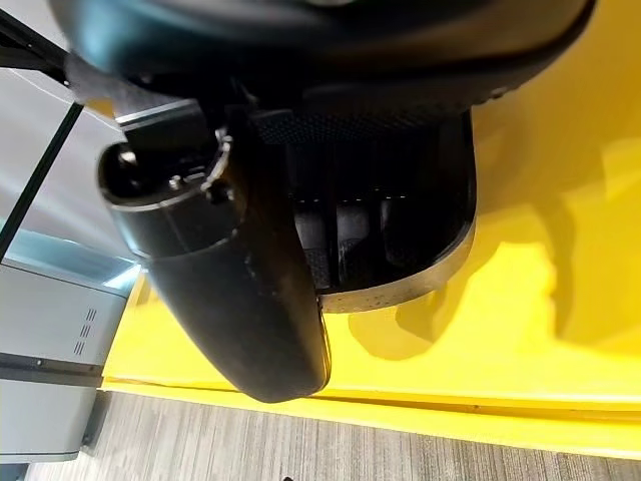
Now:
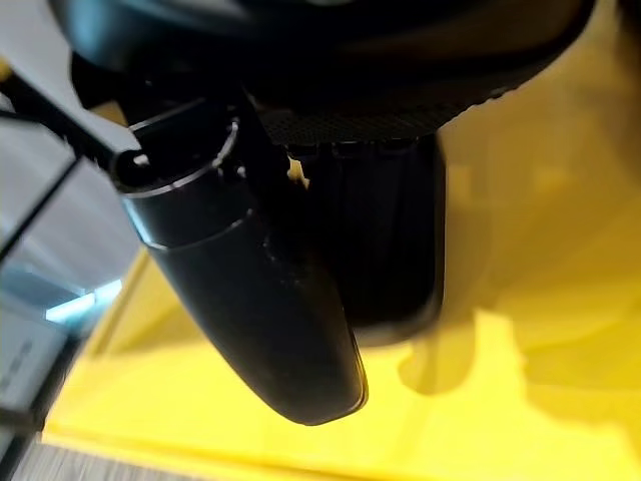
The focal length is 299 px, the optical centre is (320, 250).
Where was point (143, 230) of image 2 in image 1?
on the gripper
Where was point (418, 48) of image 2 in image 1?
on the gripper
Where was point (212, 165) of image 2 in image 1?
on the gripper
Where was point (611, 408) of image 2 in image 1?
out of view
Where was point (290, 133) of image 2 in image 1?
on the gripper
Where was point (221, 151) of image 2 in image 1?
on the gripper
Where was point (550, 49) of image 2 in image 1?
on the gripper
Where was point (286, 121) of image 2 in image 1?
on the gripper
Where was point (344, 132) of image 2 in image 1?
on the gripper
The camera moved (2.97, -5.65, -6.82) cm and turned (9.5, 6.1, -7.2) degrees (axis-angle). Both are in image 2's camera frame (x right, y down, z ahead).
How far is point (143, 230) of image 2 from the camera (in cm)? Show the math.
Match in image 1: it moves with the camera, so can't triangulate
Depth ≈ 5.4 cm
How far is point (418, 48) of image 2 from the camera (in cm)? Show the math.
Match in image 1: it moves with the camera, so can't triangulate
Depth ≈ 4.5 cm
